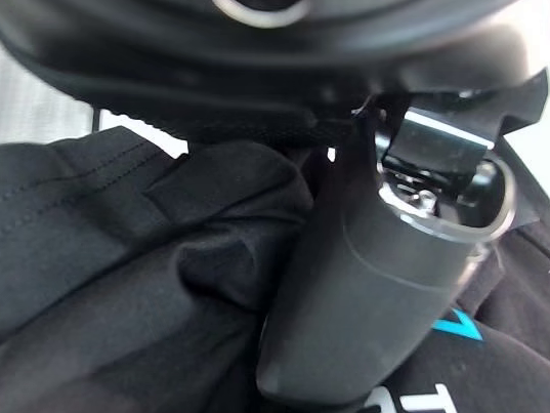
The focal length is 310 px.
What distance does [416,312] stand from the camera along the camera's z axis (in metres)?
0.06

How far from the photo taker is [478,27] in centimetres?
4.4

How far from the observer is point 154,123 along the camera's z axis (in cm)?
7.8

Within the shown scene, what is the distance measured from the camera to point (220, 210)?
0.266 feet

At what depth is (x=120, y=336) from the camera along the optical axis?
0.276 ft

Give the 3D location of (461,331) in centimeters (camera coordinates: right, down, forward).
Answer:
(5.8, 3.9, 9.3)

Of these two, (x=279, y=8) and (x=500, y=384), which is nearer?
(x=279, y=8)

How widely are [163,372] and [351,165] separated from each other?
73 millimetres

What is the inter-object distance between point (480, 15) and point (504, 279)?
0.12 meters

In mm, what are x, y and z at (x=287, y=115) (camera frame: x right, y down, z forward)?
(3, -21, 70)

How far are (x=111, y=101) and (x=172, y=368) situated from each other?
0.223 feet

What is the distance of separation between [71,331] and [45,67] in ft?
0.21

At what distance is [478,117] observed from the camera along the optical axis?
6.0 centimetres

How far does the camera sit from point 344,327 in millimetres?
65

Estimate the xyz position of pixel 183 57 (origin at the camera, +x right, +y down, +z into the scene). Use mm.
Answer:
(-15, -25, 53)

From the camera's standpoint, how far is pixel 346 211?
0.06 metres

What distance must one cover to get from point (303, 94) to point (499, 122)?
41 mm

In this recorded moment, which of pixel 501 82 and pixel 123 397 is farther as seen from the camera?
pixel 123 397

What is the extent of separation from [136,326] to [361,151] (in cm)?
7.2

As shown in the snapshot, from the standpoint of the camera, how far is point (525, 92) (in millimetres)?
63

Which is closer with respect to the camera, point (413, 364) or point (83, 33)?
point (83, 33)
